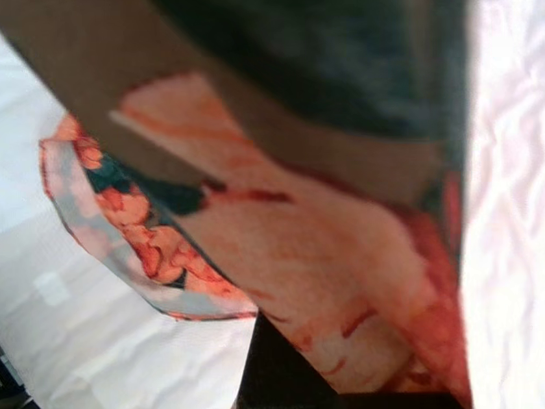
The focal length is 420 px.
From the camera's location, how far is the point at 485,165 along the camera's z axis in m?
0.540

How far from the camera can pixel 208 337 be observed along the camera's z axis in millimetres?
541

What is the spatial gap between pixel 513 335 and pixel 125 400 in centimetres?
49.8

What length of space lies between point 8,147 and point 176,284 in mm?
309

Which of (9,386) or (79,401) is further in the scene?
(9,386)

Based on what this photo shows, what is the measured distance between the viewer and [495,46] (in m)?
0.563

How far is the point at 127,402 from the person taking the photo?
53.3cm

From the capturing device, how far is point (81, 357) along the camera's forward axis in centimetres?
54.7

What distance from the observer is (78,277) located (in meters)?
0.560

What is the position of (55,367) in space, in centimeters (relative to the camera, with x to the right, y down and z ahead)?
(-28.5, 21.4, 54.9)

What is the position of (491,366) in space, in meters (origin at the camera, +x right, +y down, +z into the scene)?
(0.272, 0.201, 0.502)

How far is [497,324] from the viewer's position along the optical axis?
508 millimetres

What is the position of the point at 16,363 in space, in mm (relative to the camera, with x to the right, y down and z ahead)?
(-349, 216, 570)

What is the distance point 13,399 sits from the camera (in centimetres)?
88.5

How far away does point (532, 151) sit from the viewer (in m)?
0.538

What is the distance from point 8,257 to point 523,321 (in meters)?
0.682

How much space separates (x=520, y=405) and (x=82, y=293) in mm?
576

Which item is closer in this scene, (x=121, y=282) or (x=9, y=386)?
(x=121, y=282)

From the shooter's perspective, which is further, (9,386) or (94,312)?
(9,386)

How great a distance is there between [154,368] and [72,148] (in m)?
0.307

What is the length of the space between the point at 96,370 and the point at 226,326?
178 millimetres
